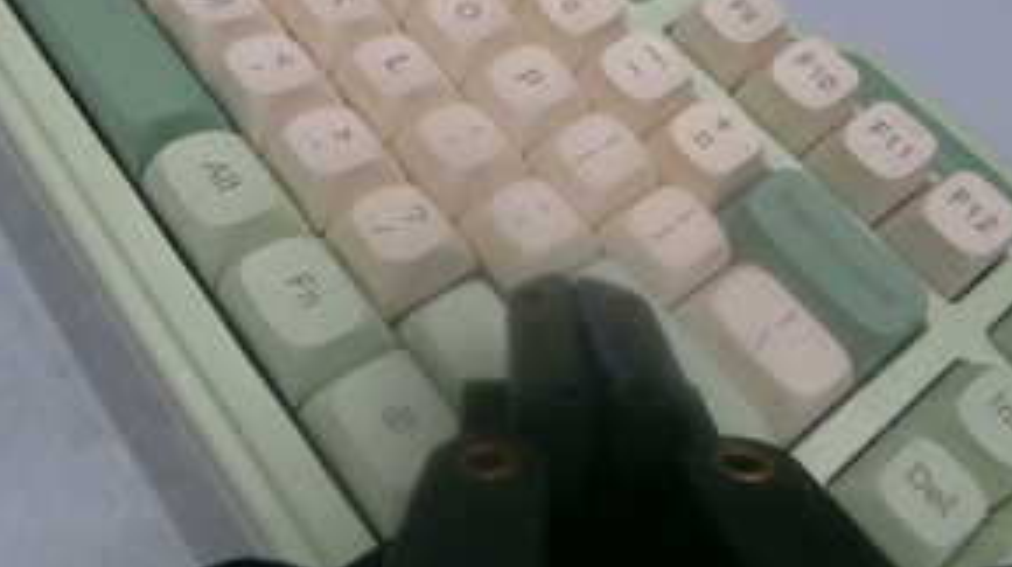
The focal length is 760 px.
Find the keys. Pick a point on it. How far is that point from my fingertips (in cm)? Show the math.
Where the fingertips would meet: pixel (566, 366), depth ≈ 11.2 cm
Keys: pixel (527, 225), depth ≈ 12.0 cm
Forward = object depth - fingertip depth = 12.0 - 11.2 = 0.8 cm
Right of the fingertips ≈ -0.6 cm
Down from the fingertips ≈ -2.2 cm
Distance = √(forward² + right² + down²) = √(0.8² + (-0.6)² + (-2.2)²) = 2.4 cm
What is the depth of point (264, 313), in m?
0.10
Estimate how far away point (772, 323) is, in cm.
11.9
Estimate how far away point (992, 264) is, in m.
0.14
